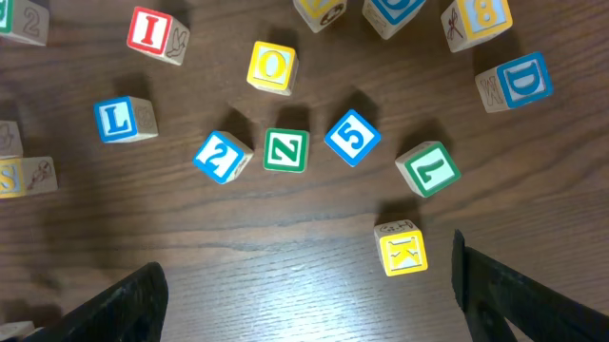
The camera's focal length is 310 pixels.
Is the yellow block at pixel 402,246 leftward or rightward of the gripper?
right

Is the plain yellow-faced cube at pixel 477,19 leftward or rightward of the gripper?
right

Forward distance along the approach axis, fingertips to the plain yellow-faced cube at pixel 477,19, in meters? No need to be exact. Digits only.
0.16

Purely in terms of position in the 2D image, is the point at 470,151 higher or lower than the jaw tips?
higher

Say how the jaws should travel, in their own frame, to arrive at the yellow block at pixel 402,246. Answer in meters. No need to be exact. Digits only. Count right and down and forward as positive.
0.07, 0.07, 0.11

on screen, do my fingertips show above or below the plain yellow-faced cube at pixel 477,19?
below

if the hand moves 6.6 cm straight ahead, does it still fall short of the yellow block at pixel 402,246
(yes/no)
yes

